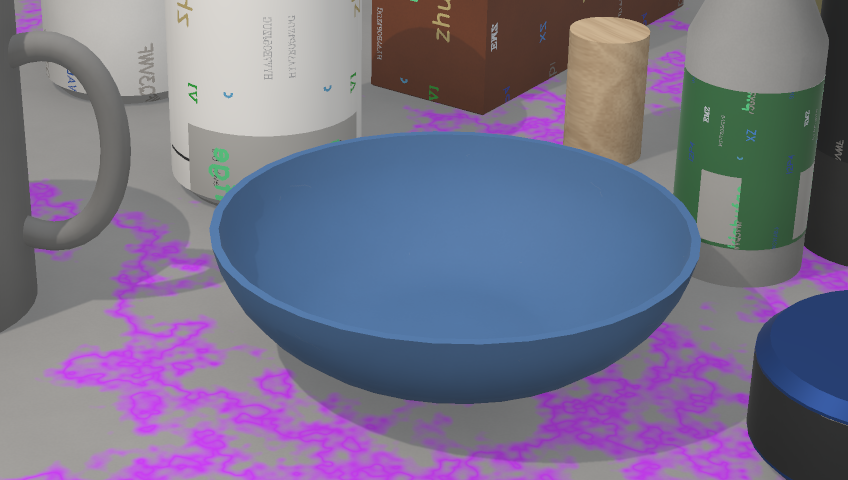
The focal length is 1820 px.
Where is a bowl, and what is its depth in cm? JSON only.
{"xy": [454, 262], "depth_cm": 64.8}
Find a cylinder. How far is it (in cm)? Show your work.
Position in the image: (606, 87)
Edges: (566, 87), (644, 93)
Apparent span = √((644 - 566)² + (93 - 87)²) = 78 px
Real span ≈ 3.2 cm
Distance = focal length · real span / apparent span = 1820 · 3.2 / 78 = 74.7 cm
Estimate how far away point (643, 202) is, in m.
0.624
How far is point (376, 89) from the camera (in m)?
0.819
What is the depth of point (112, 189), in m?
0.603
